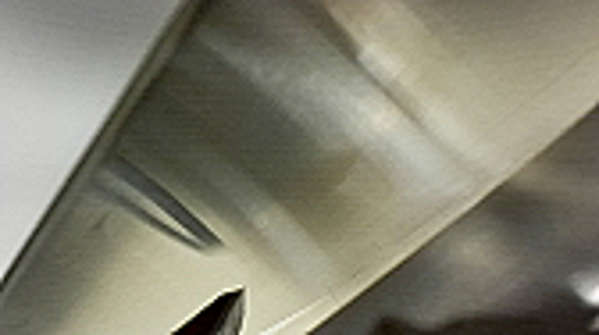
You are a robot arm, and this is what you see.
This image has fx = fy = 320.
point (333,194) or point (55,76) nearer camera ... Point (55,76)
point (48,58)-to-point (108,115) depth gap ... 3 centimetres
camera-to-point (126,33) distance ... 16 centimetres
